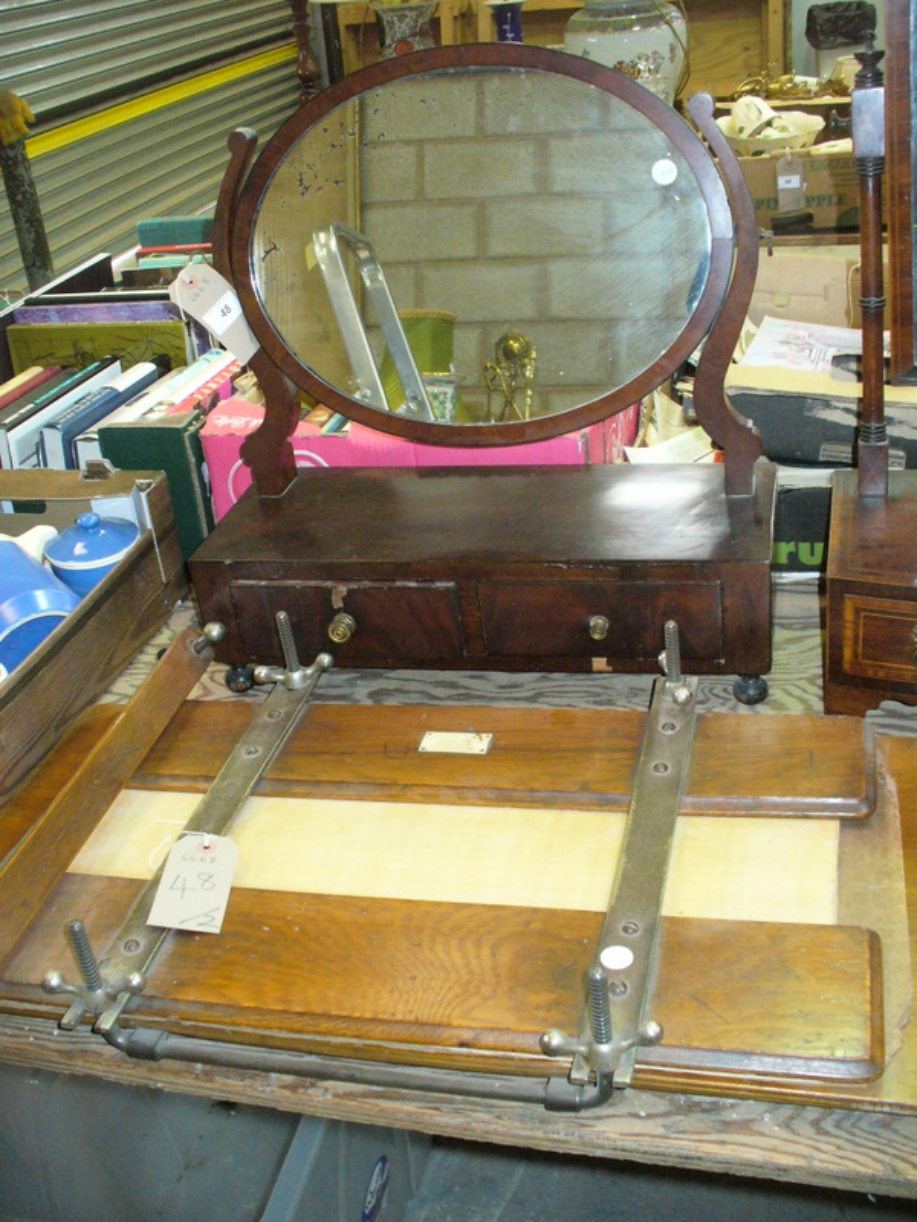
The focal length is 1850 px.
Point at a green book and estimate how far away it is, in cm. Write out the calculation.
Pixel: (170, 459)
Endpoints: (135, 420), (211, 529)
Apparent size = √((211 - 135)² + (529 - 420)²) = 133 px
Real size ≈ 13.0 cm
Distance = focal length × real size / apparent size = 1850 × 13.0 / 133 = 180.8 cm
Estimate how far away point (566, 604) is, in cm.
153.4
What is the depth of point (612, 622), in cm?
153.4
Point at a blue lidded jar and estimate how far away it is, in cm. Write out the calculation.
Pixel: (90, 550)
Endpoints: (55, 573), (133, 523)
Apparent size = √((133 - 55)² + (573 - 523)²) = 93 px
Real size ≈ 8.5 cm
Distance = focal length × real size / apparent size = 1850 × 8.5 / 93 = 169.1 cm
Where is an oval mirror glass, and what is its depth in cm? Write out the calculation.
Pixel: (482, 246)
Endpoints: (248, 255), (711, 237)
Apparent size = √((711 - 248)² + (255 - 237)²) = 463 px
Real size ≈ 40.2 cm
Distance = focal length × real size / apparent size = 1850 × 40.2 / 463 = 160.6 cm
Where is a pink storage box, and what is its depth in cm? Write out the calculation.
Pixel: (390, 449)
Endpoints: (204, 452), (631, 440)
Apparent size = √((631 - 204)² + (452 - 440)²) = 427 px
Real size ≈ 40.8 cm
Distance = focal length × real size / apparent size = 1850 × 40.8 / 427 = 176.8 cm
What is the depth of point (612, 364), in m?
1.596
